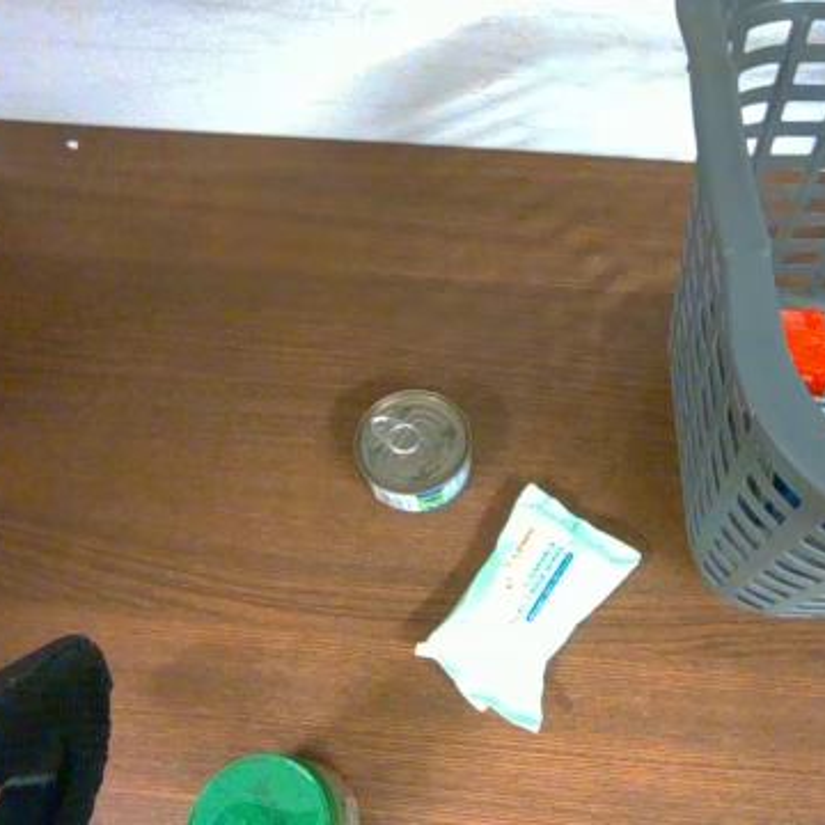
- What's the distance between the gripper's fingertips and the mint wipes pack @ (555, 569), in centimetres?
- 36.0 cm
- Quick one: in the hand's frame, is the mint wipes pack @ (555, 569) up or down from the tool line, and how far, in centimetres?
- Down 21.0 cm
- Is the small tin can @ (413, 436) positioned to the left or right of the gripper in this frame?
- Left
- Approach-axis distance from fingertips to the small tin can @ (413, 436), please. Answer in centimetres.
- 35.8 cm
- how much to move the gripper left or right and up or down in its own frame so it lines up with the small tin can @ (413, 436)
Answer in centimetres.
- Left 6.9 cm and down 15.5 cm
